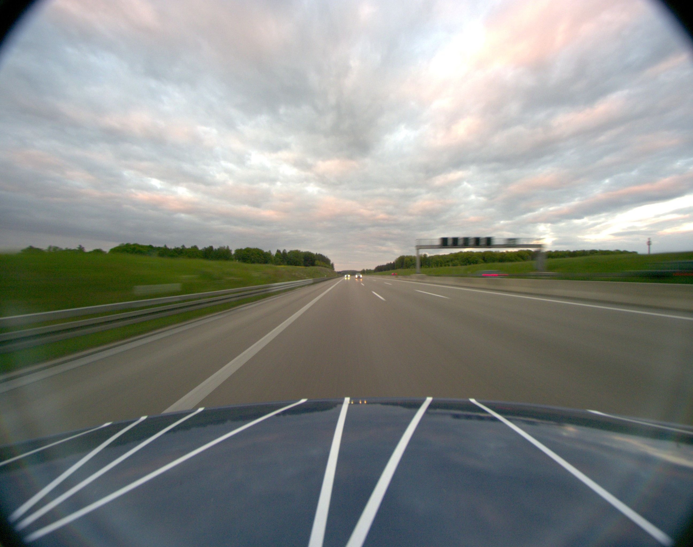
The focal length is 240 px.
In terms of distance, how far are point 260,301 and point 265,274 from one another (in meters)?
15.5

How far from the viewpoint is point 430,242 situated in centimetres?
4002

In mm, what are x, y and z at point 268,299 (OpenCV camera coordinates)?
(-5412, 1551, 16533)

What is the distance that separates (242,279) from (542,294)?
21692 millimetres

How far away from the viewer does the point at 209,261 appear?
928 inches

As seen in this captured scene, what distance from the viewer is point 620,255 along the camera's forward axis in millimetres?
32721

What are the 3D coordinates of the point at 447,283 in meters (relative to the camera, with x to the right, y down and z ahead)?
(10.42, 0.74, 25.43)

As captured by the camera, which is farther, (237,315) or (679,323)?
(237,315)

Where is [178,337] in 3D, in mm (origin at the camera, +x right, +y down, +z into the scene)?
(-4804, 1728, 6886)

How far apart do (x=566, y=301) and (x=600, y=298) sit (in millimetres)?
1272

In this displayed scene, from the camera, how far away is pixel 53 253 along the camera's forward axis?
33.6 ft

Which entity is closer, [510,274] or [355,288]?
[355,288]

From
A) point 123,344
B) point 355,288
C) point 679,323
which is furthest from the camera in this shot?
point 355,288

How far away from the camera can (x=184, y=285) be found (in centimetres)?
1415

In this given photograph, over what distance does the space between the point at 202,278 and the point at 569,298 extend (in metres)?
21.1

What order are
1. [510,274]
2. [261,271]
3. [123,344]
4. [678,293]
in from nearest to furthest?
1. [123,344]
2. [678,293]
3. [510,274]
4. [261,271]

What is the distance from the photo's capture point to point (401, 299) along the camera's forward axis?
14.5 m

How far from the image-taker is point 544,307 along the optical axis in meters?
9.95

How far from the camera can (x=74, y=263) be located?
10.7m

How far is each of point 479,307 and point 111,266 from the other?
17.5 metres

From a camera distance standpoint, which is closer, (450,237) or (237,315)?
(237,315)

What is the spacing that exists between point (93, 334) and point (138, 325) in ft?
3.46

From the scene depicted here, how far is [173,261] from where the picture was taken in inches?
686
